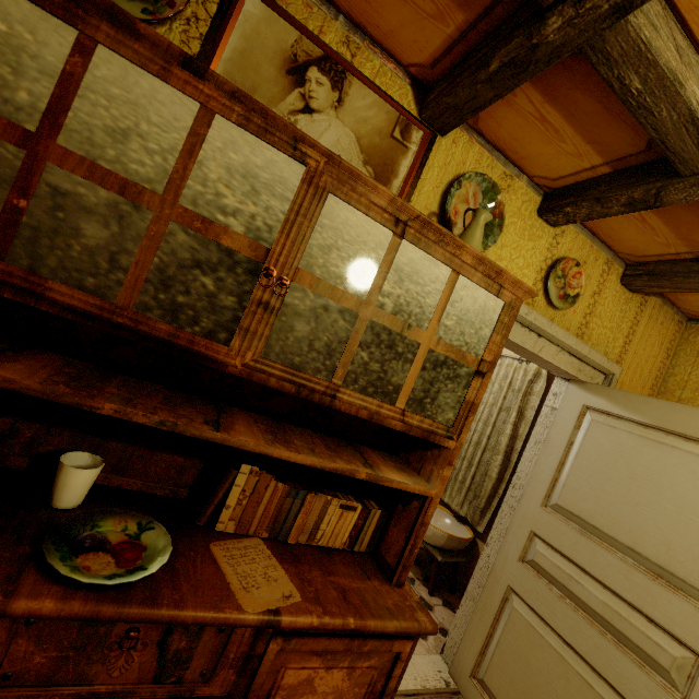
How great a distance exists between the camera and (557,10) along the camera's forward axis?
963 mm

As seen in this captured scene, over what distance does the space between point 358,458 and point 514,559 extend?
1.60m

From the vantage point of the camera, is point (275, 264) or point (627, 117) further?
point (627, 117)

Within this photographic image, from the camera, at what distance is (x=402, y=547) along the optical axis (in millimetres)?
1371

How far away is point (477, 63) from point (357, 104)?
0.47 metres

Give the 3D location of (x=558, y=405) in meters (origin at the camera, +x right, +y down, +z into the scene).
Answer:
(1.40, 0.38, 2.34)

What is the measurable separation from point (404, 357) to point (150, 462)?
99cm

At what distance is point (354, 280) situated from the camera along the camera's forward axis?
42.7 inches

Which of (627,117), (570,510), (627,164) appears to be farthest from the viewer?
(570,510)

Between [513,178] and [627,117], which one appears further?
[513,178]

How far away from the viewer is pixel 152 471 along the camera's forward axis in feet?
4.17

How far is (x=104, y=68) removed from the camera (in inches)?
30.1

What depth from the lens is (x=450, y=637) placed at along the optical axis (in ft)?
7.86

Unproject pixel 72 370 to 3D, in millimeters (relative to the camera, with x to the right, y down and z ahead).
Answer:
(-789, 61, 997)

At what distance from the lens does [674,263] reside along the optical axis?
2.02m

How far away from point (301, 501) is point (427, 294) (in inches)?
35.3

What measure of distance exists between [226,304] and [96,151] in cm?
43

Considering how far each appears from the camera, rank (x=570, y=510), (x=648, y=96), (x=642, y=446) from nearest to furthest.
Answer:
(x=648, y=96) < (x=642, y=446) < (x=570, y=510)

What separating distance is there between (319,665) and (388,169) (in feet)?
6.06

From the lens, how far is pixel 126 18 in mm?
761

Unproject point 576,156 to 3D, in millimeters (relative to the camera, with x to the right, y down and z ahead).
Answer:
(1026, -873, 1583)

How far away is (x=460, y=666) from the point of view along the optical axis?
223cm

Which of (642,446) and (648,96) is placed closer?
(648,96)
